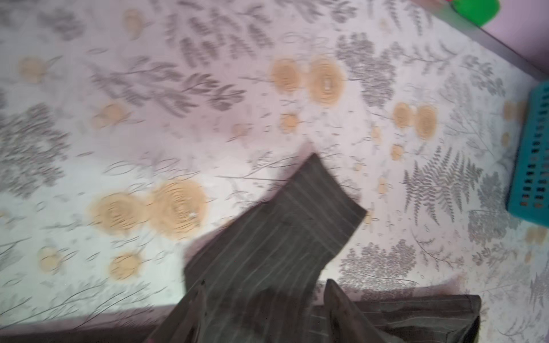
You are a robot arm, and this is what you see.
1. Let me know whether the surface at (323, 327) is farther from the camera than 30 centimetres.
No.
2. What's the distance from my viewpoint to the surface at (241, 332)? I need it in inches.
~6.2 inches.
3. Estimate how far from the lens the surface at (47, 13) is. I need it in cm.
~12.1 centimetres.
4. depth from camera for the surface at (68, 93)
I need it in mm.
~127 millimetres.
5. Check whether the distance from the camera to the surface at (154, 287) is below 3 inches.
No.
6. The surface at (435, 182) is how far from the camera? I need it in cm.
~24.8 centimetres.
